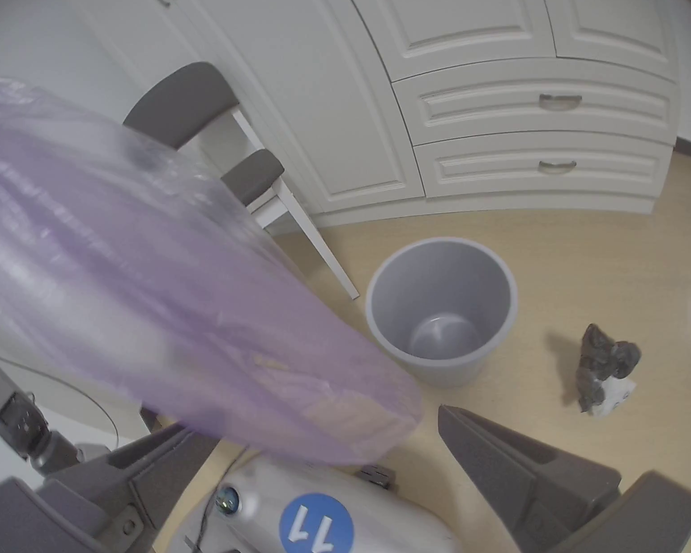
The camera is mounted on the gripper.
the surface at [412, 154] to the surface at [425, 127] straight line: 9.1 cm.
nearer item, the surface at [432, 225] vs the surface at [510, 149]: The surface at [510, 149].
extra camera distance the surface at [172, 125] compared to the surface at [386, 292]: 8.6 cm.
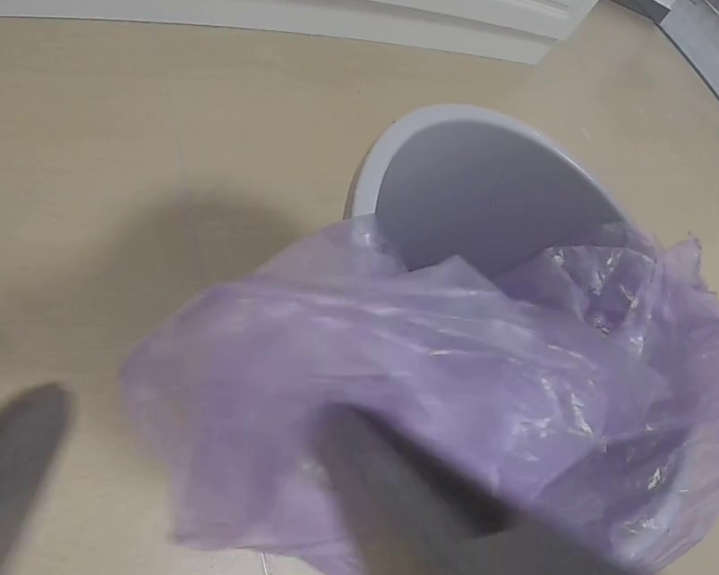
the surface at [147, 488] to the surface at [539, 21] straight line: 90.9 cm.
nearer item, the surface at [187, 222] vs the surface at [385, 5]: The surface at [187, 222].
extra camera distance the surface at [504, 21] compared to the surface at [184, 214]: 33.6 cm.
